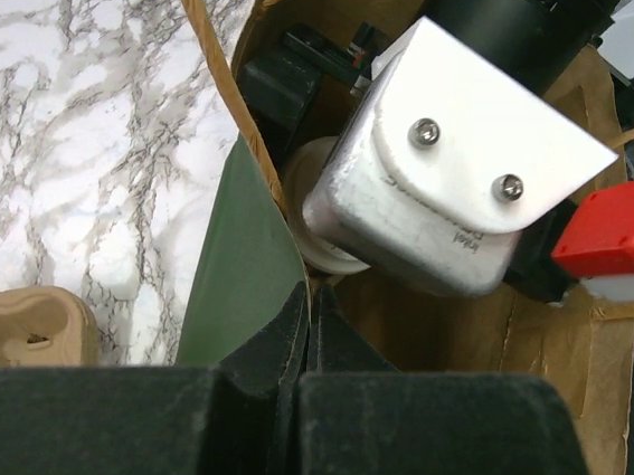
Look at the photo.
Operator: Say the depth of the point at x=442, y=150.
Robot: 8.8 centimeters.
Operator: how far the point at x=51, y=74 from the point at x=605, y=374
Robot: 59.1 centimeters.
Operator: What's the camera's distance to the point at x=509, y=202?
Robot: 8.8 centimeters.
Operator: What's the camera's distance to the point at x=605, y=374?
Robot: 15.9 centimeters.
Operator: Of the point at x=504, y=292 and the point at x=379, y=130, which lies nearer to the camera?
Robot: The point at x=379, y=130.
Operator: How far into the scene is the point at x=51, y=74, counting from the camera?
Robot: 50.9 centimeters.
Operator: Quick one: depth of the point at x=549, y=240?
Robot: 9.6 centimeters.
